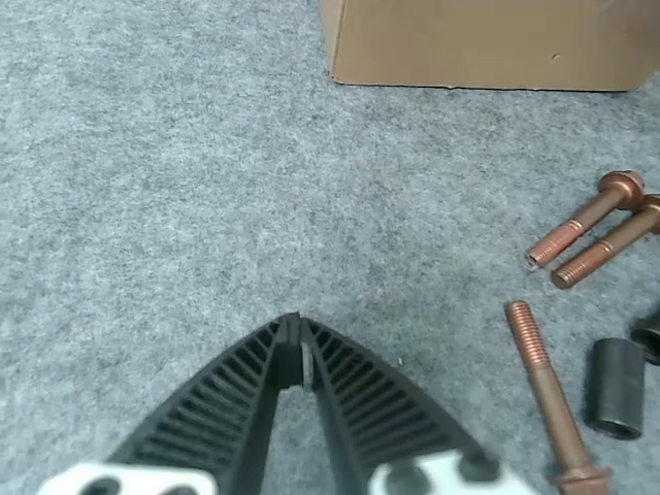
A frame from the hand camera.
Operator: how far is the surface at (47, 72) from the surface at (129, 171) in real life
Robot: 0.075 metres.
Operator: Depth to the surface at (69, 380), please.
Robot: 0.164 metres.
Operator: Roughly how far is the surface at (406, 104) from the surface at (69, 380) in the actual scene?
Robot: 0.202 metres.
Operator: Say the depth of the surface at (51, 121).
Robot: 0.216 metres.
